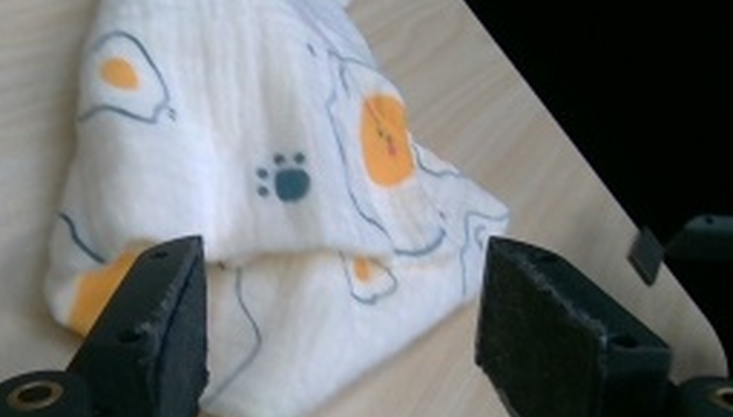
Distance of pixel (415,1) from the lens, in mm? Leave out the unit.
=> 366
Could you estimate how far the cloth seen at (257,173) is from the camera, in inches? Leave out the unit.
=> 6.8
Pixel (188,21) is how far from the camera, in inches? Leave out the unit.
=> 6.9
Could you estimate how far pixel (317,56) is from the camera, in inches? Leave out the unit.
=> 7.7
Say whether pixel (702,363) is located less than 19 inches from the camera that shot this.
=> yes
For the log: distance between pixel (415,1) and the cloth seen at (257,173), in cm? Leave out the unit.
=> 22.8
